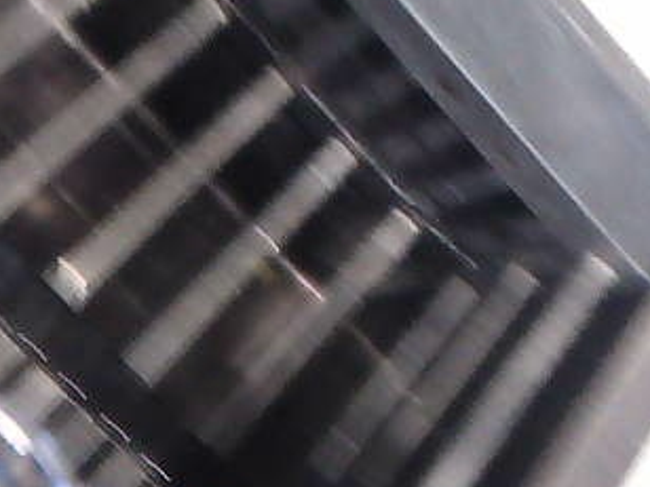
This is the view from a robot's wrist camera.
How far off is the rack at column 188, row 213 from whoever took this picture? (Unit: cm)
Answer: 29.3
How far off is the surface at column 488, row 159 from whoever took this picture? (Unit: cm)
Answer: 27.2
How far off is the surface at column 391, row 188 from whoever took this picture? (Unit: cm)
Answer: 31.6
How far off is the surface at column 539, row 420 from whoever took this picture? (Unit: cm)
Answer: 25.6
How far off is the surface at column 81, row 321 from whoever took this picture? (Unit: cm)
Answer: 26.7
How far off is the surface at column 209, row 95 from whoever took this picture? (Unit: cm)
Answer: 29.8
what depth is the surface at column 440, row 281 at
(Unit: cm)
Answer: 32.0
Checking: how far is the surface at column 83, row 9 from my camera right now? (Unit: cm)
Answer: 28.1
